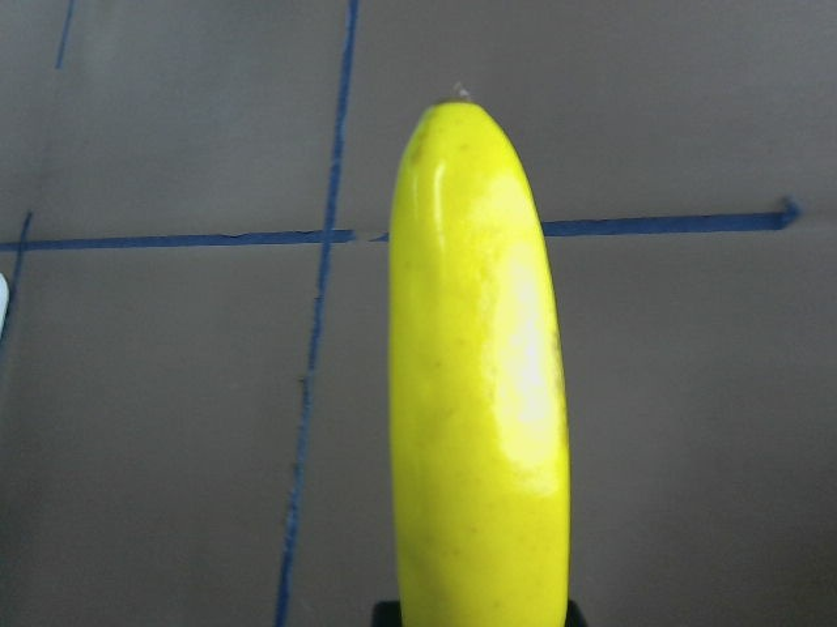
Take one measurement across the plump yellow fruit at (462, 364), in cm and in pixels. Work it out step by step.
Real size ≈ 3.3 cm
Opposite edges: (390, 366), (560, 363)
Size in pixels = √((560 − 390)² + (366 − 363)²) = 170 px
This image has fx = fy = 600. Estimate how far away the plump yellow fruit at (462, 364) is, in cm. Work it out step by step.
Depth = focal length × real size / size in pixels = 600 × 3.3 / 170 = 11.6 cm
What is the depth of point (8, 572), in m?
0.57
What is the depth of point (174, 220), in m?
0.55
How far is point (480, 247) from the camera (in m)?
0.12
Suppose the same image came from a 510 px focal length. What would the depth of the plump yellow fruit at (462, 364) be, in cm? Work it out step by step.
Depth = focal length × real size / size in pixels = 510 × 3.3 / 170 = 9.9 cm
